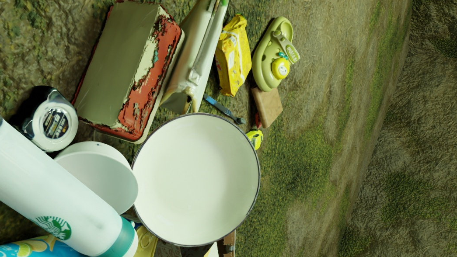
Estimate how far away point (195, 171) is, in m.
0.557
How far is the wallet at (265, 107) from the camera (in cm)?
96.5
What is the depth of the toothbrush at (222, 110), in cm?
83.2
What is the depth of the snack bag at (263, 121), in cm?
99.8
